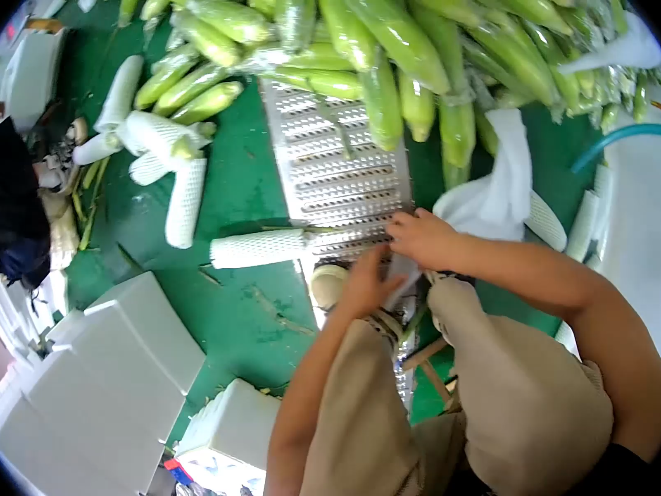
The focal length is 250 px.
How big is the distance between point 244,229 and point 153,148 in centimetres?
27.3

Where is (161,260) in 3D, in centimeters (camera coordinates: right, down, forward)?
(-46.4, 3.5, 58.8)

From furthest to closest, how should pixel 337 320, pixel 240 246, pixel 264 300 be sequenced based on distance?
pixel 264 300 > pixel 240 246 > pixel 337 320

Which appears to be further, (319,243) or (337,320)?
(319,243)

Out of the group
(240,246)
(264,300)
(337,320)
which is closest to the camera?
(337,320)

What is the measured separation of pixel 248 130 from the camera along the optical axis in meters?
0.46

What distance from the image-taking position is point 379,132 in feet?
1.33

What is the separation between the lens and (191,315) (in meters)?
0.66

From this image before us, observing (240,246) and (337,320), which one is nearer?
(337,320)

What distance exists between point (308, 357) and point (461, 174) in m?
0.42

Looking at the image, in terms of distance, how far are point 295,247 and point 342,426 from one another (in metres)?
0.33

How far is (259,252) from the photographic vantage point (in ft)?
1.62

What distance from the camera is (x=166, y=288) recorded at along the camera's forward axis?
24.67 inches

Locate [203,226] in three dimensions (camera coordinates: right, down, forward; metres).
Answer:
(-0.304, -0.051, 0.556)

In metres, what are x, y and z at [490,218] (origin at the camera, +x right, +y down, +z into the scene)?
(0.293, -0.054, 0.399)

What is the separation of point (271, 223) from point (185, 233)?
20.0 cm

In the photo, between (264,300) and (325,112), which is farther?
(264,300)

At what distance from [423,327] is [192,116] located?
72.2 cm

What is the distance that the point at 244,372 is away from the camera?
0.74m

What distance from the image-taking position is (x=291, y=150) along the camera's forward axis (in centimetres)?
46.5

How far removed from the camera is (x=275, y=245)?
1.605 ft

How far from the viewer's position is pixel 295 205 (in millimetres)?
511

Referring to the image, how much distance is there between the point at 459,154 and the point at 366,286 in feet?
0.91
